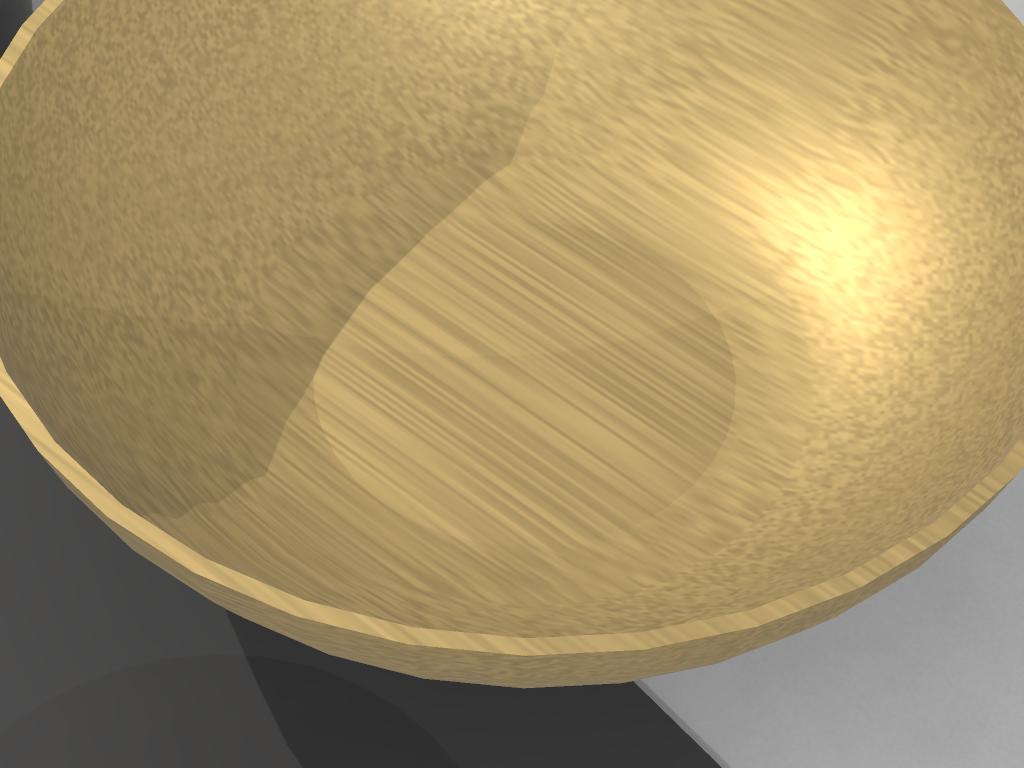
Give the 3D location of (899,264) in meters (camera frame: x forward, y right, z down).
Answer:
(0.432, 0.074, -0.023)

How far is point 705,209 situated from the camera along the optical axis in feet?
1.502

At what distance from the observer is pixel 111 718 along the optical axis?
1.274ft

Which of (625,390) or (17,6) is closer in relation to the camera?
(625,390)

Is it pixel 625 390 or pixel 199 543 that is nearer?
pixel 199 543

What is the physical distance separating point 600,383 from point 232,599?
114 mm

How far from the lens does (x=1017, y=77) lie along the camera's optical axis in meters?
0.416

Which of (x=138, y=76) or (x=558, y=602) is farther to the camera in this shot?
(x=138, y=76)

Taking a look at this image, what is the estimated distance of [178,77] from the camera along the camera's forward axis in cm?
44.2

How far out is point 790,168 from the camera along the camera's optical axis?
453 mm

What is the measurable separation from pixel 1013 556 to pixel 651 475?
68mm

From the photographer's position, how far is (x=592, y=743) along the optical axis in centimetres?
38.7

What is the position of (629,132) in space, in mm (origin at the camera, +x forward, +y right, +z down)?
(465, 24, -51)

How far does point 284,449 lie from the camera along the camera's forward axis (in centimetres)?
41.9

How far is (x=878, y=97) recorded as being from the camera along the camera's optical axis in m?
0.443

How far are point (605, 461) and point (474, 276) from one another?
0.052 meters

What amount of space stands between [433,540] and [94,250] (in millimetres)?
83
